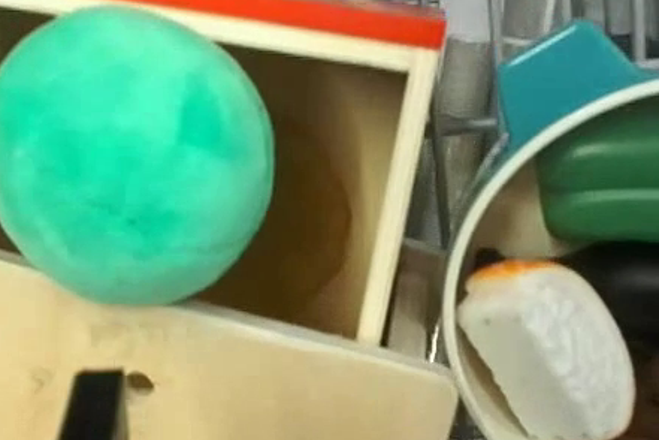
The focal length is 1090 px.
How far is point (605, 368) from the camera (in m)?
0.31
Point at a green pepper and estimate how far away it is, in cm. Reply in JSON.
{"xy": [649, 177], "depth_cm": 29.3}
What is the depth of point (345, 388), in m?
0.26
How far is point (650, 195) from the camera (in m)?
0.29
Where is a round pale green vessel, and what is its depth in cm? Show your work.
Position in the image: (124, 136)
Edges: (45, 273), (201, 37)
Size in the image = √((201 - 45)² + (273 - 37)²) = 283 px
Actual size ≈ 6.0 cm
Depth = focal length × actual size / size in the image = 1090 × 6.0 / 283 = 23.1 cm
